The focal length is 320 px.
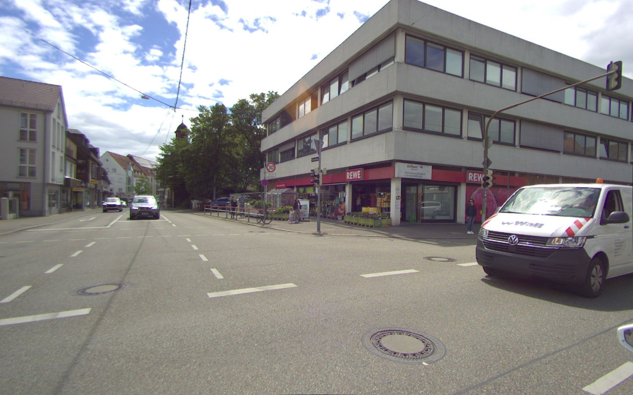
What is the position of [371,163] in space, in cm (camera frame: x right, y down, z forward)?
(334, -220, 2057)

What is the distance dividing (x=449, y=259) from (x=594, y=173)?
88.3 feet

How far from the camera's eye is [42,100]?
84.0ft

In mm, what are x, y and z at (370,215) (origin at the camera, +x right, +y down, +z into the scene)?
(2942, 858, 18436)

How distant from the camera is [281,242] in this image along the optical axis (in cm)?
1086

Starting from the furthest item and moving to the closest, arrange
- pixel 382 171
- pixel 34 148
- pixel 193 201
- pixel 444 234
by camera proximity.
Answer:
pixel 193 201 > pixel 34 148 > pixel 382 171 > pixel 444 234

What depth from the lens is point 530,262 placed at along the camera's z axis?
588cm

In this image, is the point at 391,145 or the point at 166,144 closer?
the point at 391,145

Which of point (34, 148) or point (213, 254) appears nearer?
point (213, 254)

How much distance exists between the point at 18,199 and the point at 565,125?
42.4m

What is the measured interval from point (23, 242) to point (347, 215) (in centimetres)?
1513

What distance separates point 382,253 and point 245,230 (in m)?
7.69

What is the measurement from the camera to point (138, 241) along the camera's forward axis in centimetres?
1041

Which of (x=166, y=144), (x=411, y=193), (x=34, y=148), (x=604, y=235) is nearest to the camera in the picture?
(x=604, y=235)

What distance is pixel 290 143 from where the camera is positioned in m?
33.5

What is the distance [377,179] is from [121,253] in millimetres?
14896

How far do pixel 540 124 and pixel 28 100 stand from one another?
3871 centimetres

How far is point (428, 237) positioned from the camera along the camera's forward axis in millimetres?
13413

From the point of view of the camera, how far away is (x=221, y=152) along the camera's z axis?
43607mm

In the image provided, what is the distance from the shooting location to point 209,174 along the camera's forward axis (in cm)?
4454

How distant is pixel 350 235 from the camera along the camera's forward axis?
1368cm

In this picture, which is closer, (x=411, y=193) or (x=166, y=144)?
(x=411, y=193)

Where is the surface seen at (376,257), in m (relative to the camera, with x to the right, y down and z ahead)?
(1.47, 1.42, 8.26)
